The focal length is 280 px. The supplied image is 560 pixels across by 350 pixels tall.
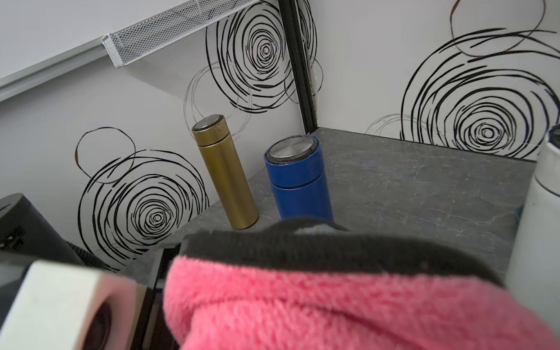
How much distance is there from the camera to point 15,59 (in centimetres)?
42.2

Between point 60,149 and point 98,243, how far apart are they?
21.5 cm

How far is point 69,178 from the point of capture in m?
0.51

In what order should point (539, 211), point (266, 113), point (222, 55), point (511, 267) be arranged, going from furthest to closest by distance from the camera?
1. point (266, 113)
2. point (222, 55)
3. point (511, 267)
4. point (539, 211)

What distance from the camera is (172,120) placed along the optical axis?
0.64 metres

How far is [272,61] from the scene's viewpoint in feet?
2.59

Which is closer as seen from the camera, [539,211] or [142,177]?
[539,211]

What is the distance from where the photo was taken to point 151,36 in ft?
1.69

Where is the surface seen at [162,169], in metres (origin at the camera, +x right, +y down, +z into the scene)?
(-0.293, -0.013, 0.643)

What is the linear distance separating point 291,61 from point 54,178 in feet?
2.19

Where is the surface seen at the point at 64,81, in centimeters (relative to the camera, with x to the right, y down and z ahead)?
(-41.3, -16.7, 47.6)

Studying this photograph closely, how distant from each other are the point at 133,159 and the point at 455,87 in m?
0.69

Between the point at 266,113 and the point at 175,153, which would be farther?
the point at 266,113

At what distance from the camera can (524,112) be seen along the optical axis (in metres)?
0.56

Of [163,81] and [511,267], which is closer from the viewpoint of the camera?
[511,267]

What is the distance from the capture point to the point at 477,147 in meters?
0.63

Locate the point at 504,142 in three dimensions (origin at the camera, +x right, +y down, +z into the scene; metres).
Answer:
(0.411, -0.054, 0.596)

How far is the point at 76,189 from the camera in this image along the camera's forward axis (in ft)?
1.72

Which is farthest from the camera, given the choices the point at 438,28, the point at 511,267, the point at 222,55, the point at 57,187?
the point at 222,55

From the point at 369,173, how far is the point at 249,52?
417 millimetres

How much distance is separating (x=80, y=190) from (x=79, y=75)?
0.22 m

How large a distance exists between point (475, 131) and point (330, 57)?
374 mm

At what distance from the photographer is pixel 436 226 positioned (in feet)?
1.55
